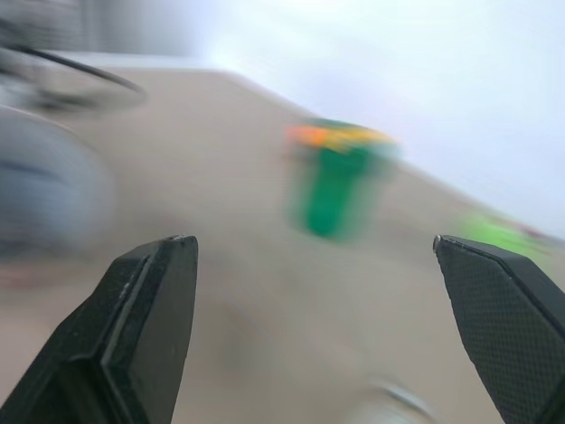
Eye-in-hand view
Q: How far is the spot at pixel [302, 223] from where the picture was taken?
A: around 386 millimetres
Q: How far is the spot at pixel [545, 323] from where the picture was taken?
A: around 60 millimetres
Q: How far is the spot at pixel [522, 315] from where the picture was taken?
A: around 66 millimetres
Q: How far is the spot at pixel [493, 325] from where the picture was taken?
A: around 75 millimetres
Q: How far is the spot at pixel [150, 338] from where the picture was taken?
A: around 63 millimetres
